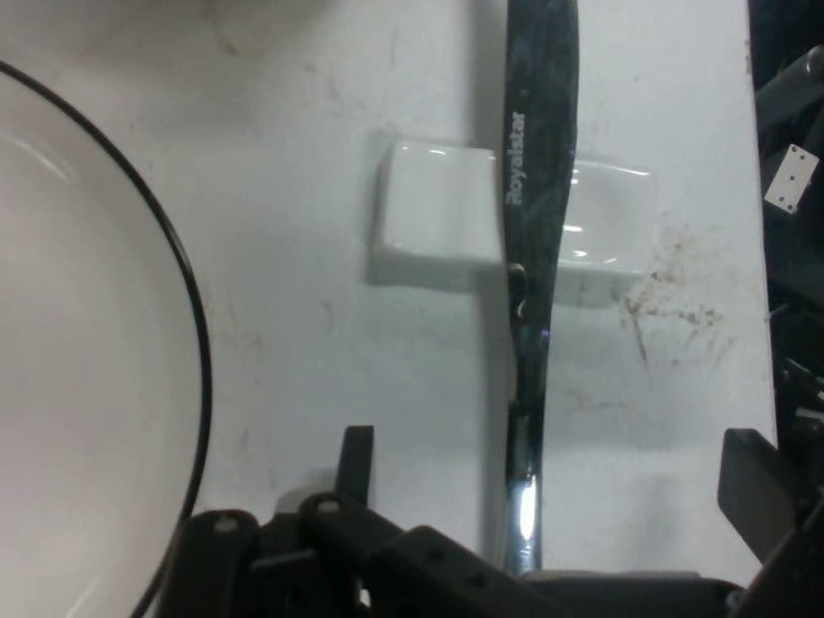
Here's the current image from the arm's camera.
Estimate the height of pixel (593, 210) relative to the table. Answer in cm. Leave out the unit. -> 1.5
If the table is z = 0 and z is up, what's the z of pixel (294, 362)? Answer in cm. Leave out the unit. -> 0.0
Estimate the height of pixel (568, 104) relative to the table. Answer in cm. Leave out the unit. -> 2.1
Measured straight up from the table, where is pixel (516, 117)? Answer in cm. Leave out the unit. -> 1.9
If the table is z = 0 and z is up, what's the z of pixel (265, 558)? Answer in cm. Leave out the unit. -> 8.6
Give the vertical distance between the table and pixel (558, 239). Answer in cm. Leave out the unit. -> 1.7
